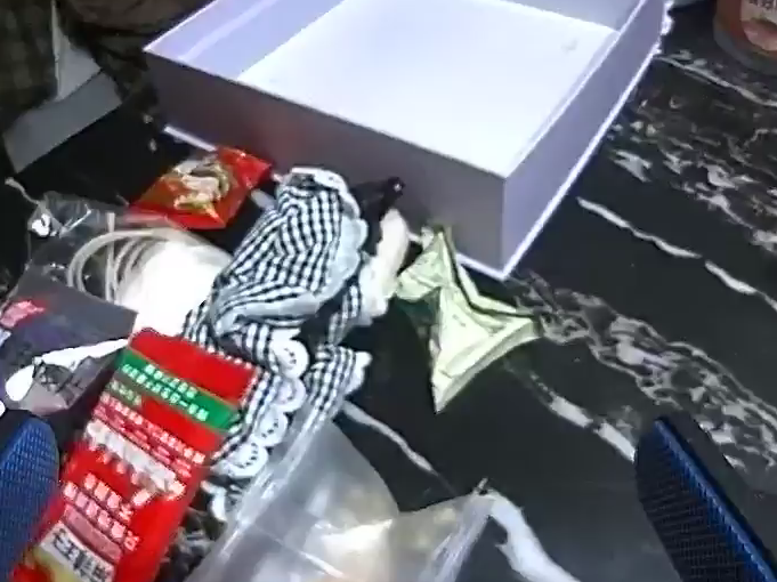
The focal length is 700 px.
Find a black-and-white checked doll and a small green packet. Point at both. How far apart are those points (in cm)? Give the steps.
Black-and-white checked doll: at (299, 280), depth: about 24.3 cm
Small green packet: at (464, 320), depth: about 27.4 cm
Gap in the image plane: about 6.6 cm
Depth gap = 27.4 - 24.3 = 3.1 cm
Straight-line distance = sqrt(gap in the image plane^2 + depth gap^2) = sqrt(6.6^2 + 3.1^2) = 7.3 cm
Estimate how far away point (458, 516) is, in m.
0.206
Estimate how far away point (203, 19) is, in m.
0.398
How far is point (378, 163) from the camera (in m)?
0.305
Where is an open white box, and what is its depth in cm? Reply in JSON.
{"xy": [419, 46], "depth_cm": 43.7}
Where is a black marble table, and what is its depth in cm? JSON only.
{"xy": [761, 251], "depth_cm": 28.9}
